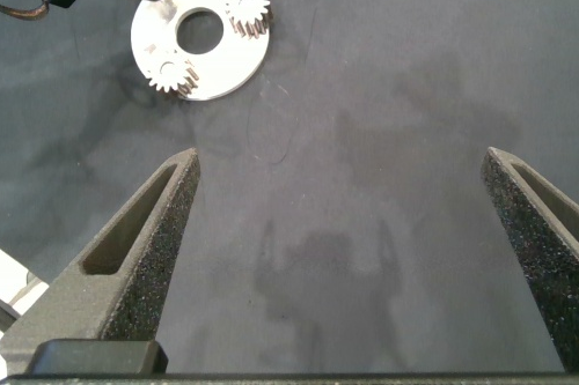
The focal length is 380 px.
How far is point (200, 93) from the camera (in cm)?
36.2
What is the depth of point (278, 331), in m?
0.338
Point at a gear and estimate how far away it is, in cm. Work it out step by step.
Position in the image: (248, 10)
Edge pixels: (234, 28), (268, 0)
Size in pixels = √((268 - 234)² + (28 - 0)²) = 44 px
True size ≈ 4.2 cm
Depth = focal length × true size / size in pixels = 380 × 4.2 / 44 = 36.3 cm
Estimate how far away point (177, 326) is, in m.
0.343
